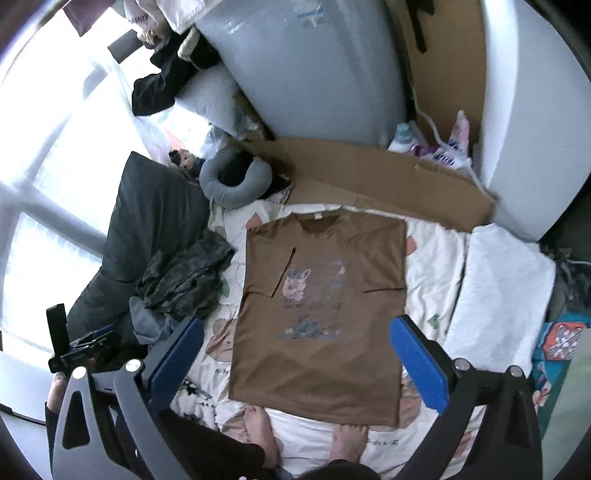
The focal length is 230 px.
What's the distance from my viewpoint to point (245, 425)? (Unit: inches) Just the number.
20.8
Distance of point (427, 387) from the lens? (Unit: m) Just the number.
0.067
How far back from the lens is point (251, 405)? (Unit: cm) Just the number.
56.9
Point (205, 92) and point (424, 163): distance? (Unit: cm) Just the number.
73.3
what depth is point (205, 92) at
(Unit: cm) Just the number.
60.1
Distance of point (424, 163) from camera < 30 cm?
no
